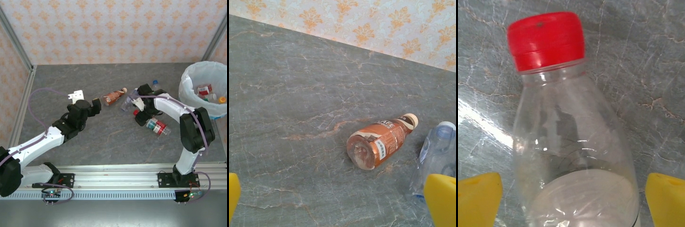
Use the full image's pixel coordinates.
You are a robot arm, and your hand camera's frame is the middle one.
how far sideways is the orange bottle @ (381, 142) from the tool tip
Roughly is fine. Right: 7 centimeters.
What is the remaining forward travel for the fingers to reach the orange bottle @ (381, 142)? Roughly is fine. 15 centimeters.
